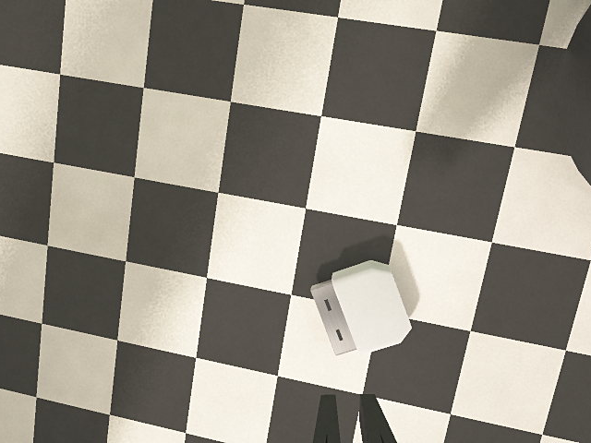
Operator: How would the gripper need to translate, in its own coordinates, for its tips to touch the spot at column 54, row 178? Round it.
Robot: left: 12 centimetres, up: 4 centimetres, forward: 9 centimetres
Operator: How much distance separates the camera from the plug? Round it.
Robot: 16 centimetres
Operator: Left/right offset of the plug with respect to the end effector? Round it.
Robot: right: 1 centimetre
